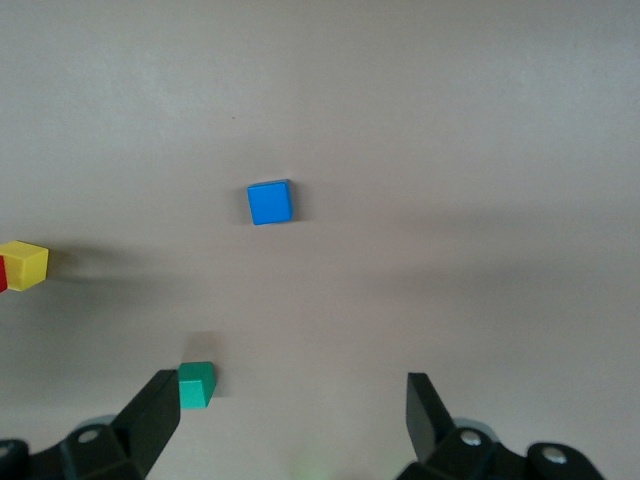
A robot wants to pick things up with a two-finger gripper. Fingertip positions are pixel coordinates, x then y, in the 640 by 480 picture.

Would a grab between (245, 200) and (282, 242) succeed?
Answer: No

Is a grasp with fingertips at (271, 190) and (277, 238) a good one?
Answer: No

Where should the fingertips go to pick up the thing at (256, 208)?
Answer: [[246, 204], [299, 196]]

